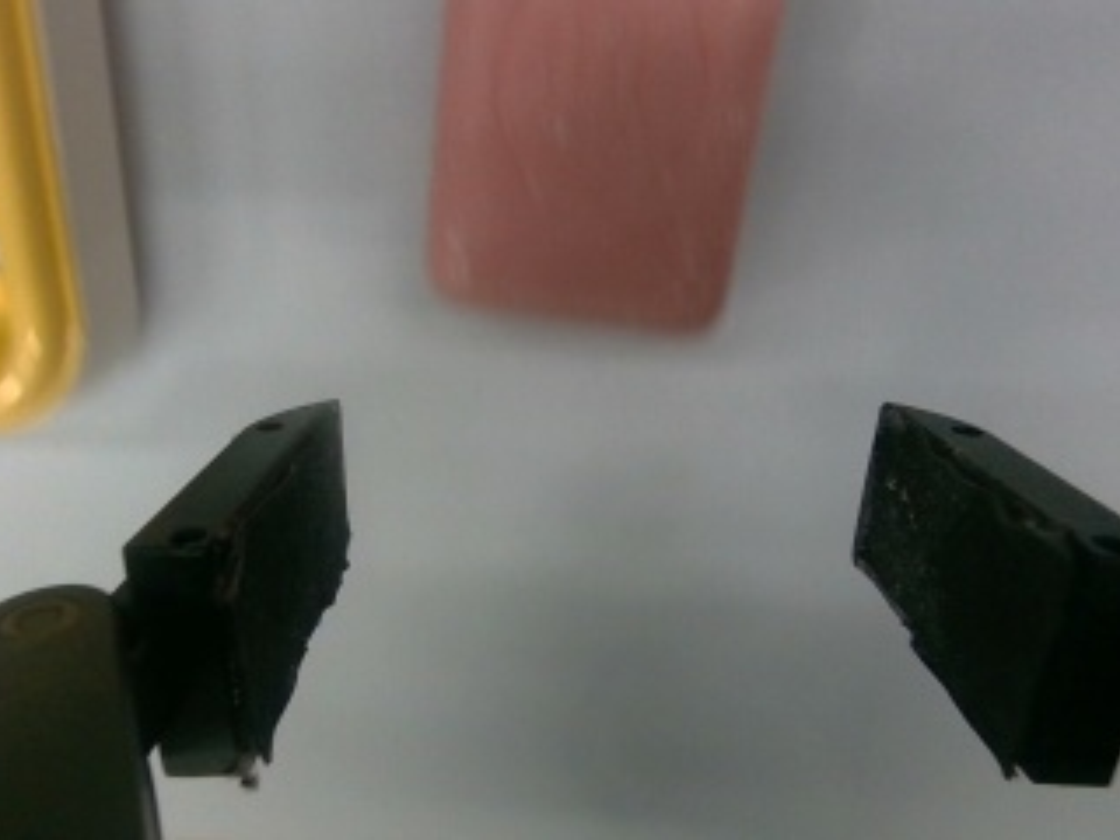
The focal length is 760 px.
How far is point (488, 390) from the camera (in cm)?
16.3
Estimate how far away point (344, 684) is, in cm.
18.8
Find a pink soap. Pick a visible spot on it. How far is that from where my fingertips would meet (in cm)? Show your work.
Where the fingertips would meet: at (586, 478), depth ~ 11.2 cm
Pink soap: at (603, 92), depth ~ 11.6 cm
Forward = object depth - fingertip depth = 11.6 - 11.2 = 0.4 cm
Right of the fingertips ~ 0.3 cm
Down from the fingertips ~ -5.9 cm
Straight-line distance = sqrt(forward**2 + right**2 + down**2) = sqrt(0.4**2 + 0.3**2 + (-5.9)**2) = 5.9 cm
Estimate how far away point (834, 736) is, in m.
0.19
